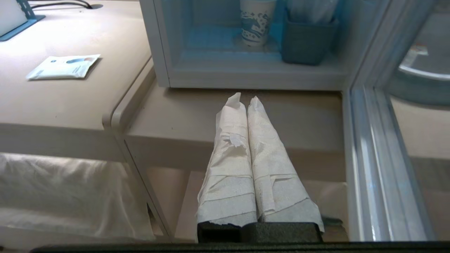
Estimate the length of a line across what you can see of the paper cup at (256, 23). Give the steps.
True size ≈ 5.8 cm
Opposite edges: (241, 23), (270, 23)
Size in the image = 270 - 241 = 29 px
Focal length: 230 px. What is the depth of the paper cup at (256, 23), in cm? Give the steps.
Distance = focal length * true size / size in the image = 230 * 5.8 / 29 = 46.0 cm
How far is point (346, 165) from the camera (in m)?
0.29
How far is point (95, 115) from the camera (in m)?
0.41
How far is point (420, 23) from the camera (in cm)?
27.4
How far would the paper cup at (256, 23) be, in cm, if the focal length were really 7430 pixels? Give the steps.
Distance = focal length * true size / size in the image = 7430 * 5.8 / 29 = 1486.0 cm
